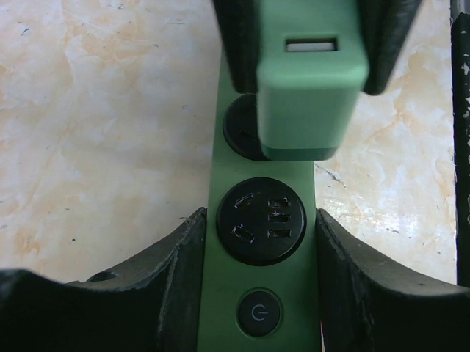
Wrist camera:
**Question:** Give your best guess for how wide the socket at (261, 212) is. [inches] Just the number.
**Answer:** 1.4

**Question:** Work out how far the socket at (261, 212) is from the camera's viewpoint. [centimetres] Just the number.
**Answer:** 12.6

